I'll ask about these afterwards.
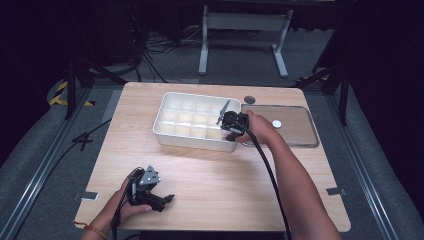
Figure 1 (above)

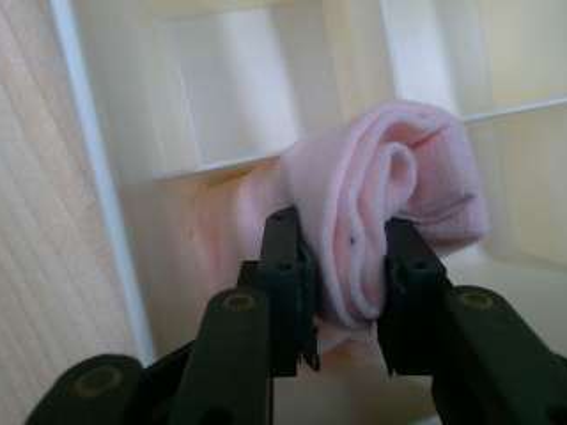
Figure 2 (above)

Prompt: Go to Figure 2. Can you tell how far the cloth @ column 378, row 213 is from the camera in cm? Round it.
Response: 8 centimeters

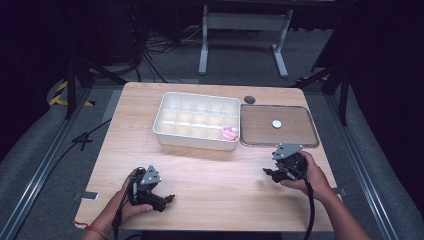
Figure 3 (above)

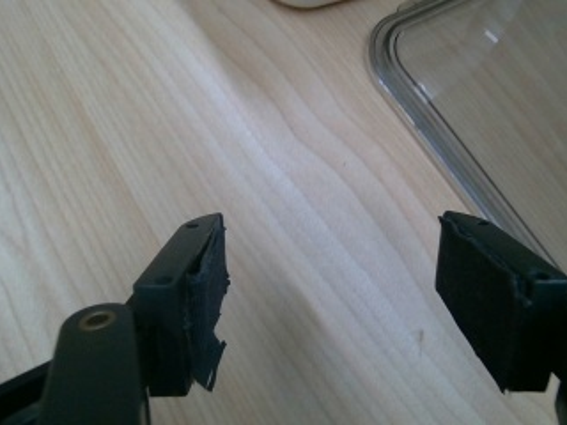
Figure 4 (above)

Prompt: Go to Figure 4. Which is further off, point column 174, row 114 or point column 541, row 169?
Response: Point column 541, row 169

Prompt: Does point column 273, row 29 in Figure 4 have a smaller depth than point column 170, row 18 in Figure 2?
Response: Nope

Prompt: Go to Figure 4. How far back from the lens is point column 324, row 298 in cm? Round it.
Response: 15 centimeters

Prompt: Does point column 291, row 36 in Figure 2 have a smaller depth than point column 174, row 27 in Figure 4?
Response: Yep

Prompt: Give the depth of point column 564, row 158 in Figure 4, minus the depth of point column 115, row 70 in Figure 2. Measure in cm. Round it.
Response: 6 centimeters

